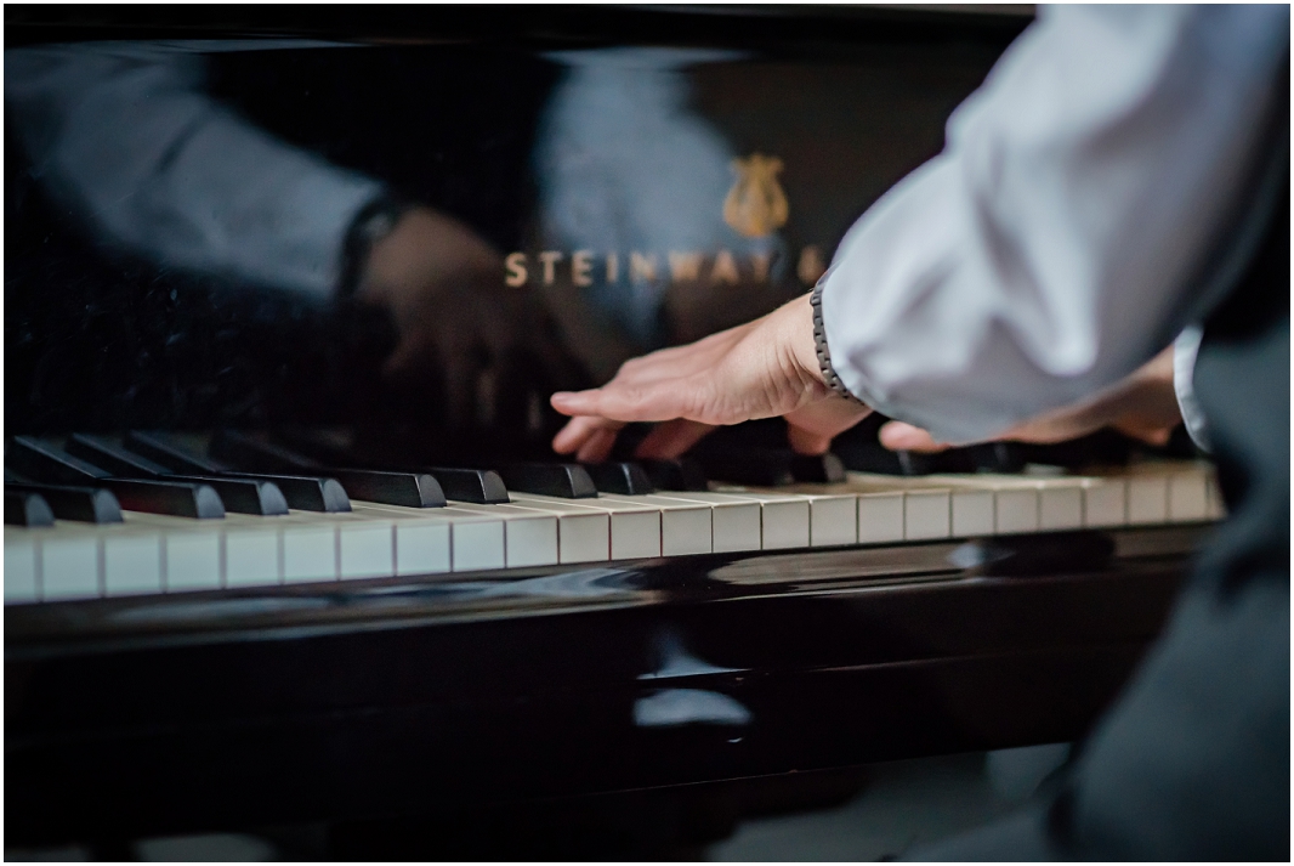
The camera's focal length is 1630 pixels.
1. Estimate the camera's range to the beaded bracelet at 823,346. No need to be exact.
~0.71 m
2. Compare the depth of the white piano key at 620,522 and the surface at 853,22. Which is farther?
the surface at 853,22
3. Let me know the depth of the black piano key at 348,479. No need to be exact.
~0.75 m
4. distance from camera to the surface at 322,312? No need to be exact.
~0.78 m
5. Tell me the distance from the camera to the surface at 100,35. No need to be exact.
~0.75 m
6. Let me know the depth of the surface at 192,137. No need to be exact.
~0.75 m
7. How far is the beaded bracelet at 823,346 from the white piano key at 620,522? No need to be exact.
~0.12 m
